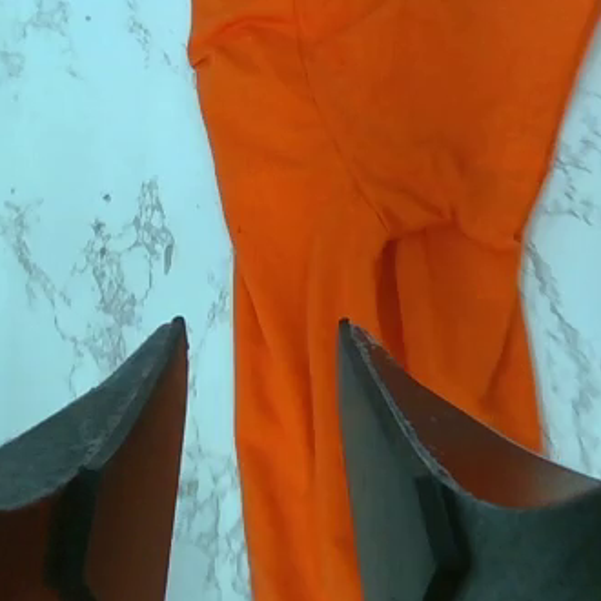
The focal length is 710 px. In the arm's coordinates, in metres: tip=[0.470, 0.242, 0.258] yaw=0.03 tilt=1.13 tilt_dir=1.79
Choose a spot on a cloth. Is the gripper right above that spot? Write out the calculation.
Cloth: at (388, 62)
Spot straight below the gripper: (438, 380)
Error right in the image ≈ -0.012 m
Error up in the image ≈ 0.168 m
Image right, in the arm's axes = (cos(yaw), sin(yaw)) = (cos(0.03), sin(0.03)) = (1.000, 0.030)
Image up, in the arm's axes = (-sin(yaw), cos(yaw)) = (-0.030, 1.000)
Move = error right × image right + error up × image up = -0.012 × (1.000, 0.030) + 0.168 × (-0.030, 1.000) = (-0.017, 0.168) m
Target = tip + move = (0.470, 0.242) + (-0.017, 0.168) = (0.453, 0.410) m
Length of the move = √((-0.017)² + 0.168²) = 0.169 m
Lined up (within 0.02 m)? 0.169 ≥ 0.02, so no
